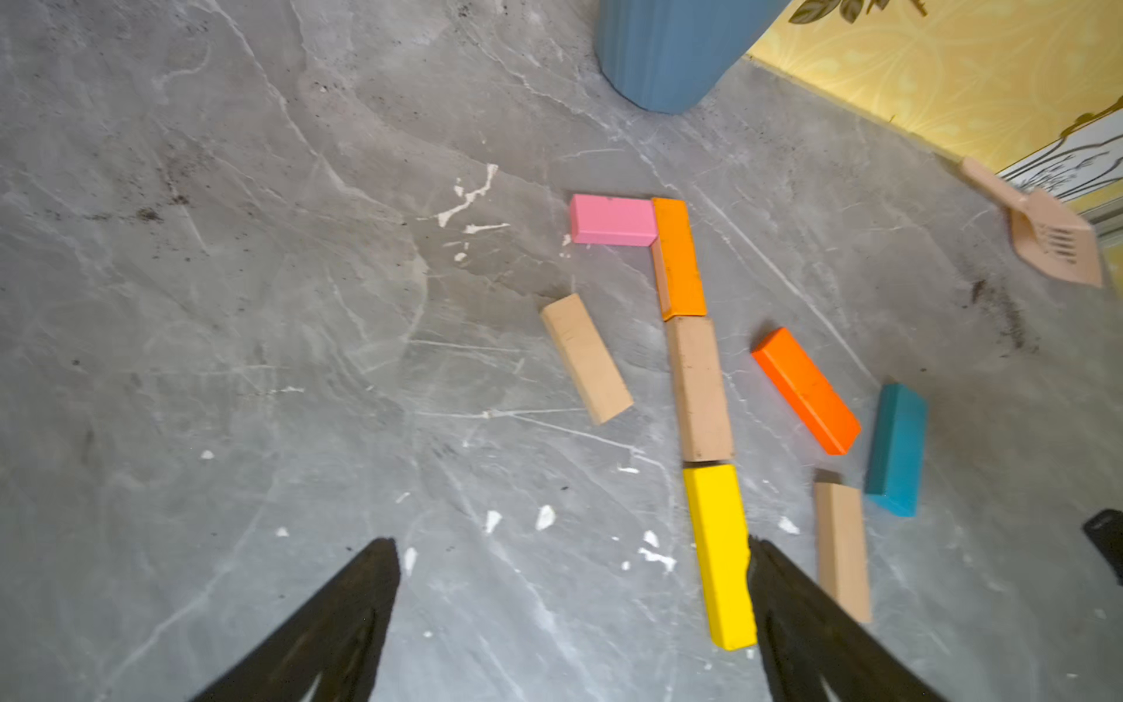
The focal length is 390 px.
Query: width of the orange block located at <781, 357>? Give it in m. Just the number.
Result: 0.033
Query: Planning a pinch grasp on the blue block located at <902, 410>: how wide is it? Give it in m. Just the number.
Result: 0.036
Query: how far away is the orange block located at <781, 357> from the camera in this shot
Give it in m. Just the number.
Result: 0.283
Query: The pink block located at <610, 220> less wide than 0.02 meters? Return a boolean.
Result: false
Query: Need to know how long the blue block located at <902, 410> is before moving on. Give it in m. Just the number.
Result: 0.092
